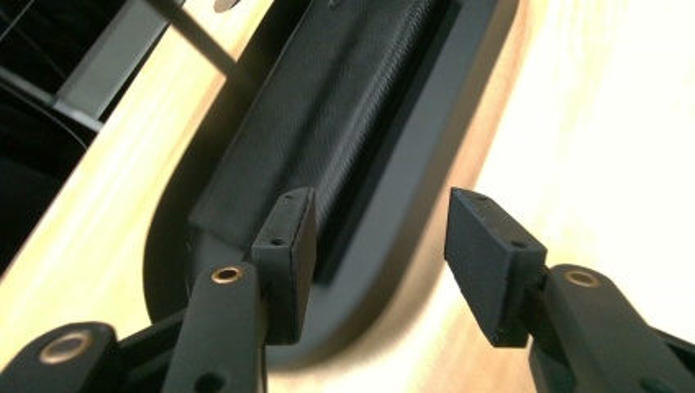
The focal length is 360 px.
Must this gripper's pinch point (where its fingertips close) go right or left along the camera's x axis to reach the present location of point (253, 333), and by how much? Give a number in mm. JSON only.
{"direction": "left", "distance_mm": 25}

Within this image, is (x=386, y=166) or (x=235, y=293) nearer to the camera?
(x=235, y=293)

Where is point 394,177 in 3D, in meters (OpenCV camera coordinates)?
(0.021, -0.008, 0.156)

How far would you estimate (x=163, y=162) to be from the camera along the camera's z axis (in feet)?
0.94

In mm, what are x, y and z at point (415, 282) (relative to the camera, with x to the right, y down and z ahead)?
(31, 38, 156)

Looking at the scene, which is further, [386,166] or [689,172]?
[386,166]

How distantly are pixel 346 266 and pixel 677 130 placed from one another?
0.14 meters

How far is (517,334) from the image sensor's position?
0.253ft

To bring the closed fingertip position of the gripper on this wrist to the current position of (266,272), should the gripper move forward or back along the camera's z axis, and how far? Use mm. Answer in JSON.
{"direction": "back", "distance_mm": 39}

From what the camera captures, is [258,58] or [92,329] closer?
[92,329]

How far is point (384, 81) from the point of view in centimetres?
18.8

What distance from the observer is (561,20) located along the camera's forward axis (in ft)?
0.57

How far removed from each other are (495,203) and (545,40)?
130 mm

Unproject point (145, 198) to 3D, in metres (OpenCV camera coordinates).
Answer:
(-0.158, 0.002, 0.277)

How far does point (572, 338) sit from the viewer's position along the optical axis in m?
0.06

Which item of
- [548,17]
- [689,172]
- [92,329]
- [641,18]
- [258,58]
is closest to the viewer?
[92,329]

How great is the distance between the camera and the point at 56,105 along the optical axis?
1.18m

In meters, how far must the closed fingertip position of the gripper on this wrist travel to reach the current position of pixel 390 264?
0.04

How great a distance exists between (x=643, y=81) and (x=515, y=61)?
2.10 inches

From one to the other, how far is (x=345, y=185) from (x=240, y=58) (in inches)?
4.85

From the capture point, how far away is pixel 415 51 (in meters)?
0.19

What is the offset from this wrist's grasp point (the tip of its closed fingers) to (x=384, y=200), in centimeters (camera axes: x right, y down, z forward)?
(0.6, -0.5, 4.1)

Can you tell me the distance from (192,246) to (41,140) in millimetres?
1516

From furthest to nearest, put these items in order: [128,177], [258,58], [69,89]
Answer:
[69,89], [128,177], [258,58]

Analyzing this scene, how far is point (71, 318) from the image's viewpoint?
25.8 cm

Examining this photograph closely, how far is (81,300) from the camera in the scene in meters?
0.26

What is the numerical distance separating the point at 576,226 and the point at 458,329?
0.200 ft
